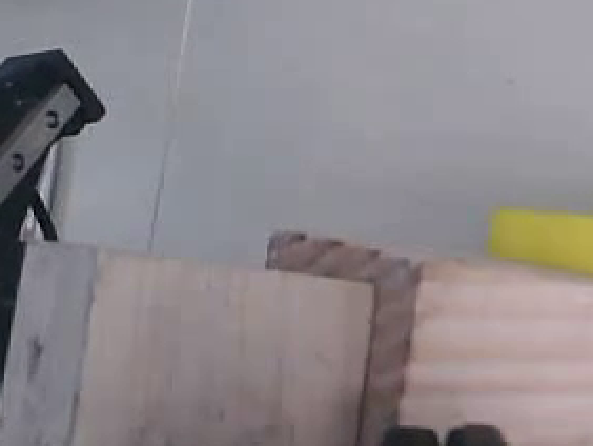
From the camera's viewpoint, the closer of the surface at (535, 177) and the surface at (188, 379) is the surface at (188, 379).
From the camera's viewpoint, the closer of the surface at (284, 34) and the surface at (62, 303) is the surface at (62, 303).
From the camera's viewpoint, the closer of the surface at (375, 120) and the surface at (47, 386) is the surface at (47, 386).
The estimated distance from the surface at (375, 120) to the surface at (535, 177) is 14.6 cm.
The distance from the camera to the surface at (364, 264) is 14.8 cm.
